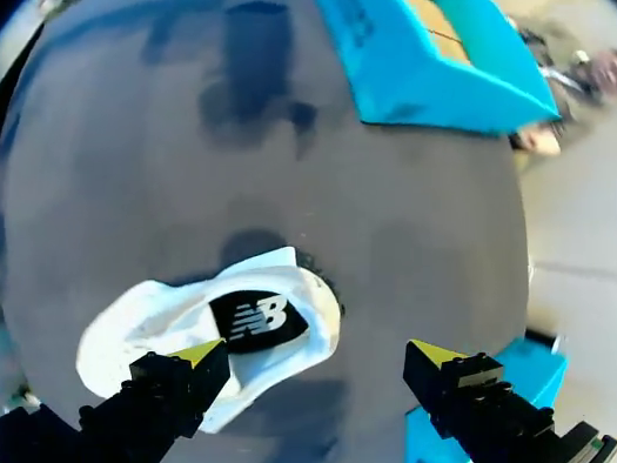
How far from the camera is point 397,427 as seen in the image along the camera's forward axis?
274 millimetres

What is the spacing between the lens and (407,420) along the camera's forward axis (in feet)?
0.902

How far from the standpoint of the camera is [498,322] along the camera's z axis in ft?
1.054

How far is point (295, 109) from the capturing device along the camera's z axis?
10.11 inches

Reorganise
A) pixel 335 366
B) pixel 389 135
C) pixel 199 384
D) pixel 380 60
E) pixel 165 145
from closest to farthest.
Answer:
pixel 199 384, pixel 380 60, pixel 165 145, pixel 335 366, pixel 389 135

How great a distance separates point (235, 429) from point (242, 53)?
471 millimetres

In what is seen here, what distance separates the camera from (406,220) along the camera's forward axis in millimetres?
280

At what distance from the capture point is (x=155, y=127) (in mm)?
223

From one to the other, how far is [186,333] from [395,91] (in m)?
0.268

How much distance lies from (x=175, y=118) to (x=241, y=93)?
0.079 m

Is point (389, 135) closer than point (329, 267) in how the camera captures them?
No

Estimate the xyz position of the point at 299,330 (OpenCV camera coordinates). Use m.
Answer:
(-0.008, 0.085, 0.200)

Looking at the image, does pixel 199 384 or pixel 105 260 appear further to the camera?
pixel 105 260

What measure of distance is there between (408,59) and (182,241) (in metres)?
0.270

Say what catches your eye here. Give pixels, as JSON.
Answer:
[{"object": "shoe", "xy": [149, 330]}]

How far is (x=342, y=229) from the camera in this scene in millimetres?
263

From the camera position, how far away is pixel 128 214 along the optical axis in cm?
21.5

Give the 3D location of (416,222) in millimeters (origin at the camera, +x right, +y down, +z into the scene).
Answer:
(132, -13, 283)
